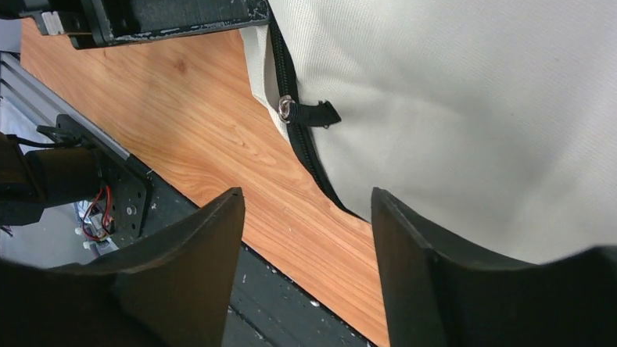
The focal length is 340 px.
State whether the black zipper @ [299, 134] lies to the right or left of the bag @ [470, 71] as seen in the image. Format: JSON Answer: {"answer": "left"}
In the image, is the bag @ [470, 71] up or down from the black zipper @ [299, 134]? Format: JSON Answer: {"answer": "up"}
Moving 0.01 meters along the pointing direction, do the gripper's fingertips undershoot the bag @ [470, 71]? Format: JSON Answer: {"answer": true}
